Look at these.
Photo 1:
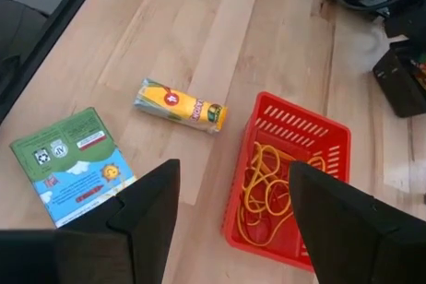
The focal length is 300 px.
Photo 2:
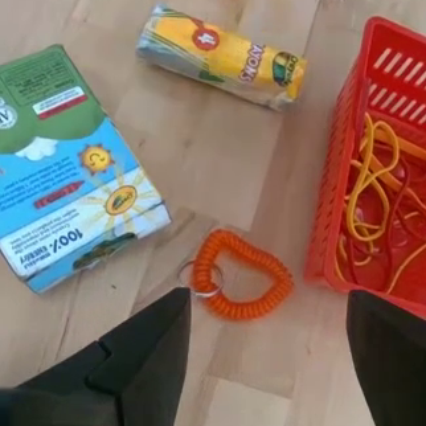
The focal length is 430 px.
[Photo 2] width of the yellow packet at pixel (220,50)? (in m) 0.03 metres
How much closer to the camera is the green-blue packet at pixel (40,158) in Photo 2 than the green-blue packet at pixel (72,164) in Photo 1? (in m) 0.06 metres
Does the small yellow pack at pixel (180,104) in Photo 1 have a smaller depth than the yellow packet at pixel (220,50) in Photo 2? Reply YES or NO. NO
